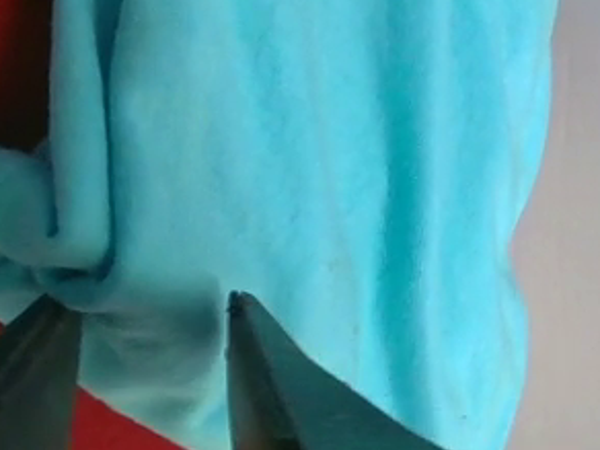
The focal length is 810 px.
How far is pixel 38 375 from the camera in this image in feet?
0.338

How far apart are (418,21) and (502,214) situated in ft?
0.254

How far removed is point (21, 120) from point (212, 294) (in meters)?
0.051

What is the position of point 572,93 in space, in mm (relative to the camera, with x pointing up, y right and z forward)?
(59, 119, 376)

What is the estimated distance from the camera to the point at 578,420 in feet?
1.719

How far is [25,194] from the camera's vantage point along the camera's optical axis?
0.433 feet

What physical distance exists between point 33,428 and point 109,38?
0.228ft

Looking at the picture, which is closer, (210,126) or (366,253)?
(210,126)

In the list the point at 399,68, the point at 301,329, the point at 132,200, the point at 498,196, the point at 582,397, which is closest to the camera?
the point at 132,200

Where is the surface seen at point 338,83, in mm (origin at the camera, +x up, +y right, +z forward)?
(33, 8, 187)

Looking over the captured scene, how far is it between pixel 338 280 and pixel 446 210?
0.055 meters

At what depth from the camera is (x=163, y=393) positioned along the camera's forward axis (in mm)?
156

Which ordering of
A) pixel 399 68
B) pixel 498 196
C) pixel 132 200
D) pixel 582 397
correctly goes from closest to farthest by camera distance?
pixel 132 200
pixel 399 68
pixel 498 196
pixel 582 397

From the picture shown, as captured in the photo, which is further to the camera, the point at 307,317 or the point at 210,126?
the point at 307,317

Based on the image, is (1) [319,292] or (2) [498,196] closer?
(1) [319,292]

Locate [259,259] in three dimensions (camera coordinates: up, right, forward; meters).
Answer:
(-0.007, -0.008, 0.161)

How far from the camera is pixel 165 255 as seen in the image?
0.462ft

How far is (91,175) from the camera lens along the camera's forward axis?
0.131m

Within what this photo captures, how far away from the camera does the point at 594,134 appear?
38.4cm

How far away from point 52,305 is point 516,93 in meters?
0.171

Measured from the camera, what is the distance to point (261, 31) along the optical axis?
0.156 meters

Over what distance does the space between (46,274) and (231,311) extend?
0.033 meters

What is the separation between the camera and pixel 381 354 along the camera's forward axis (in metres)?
0.221
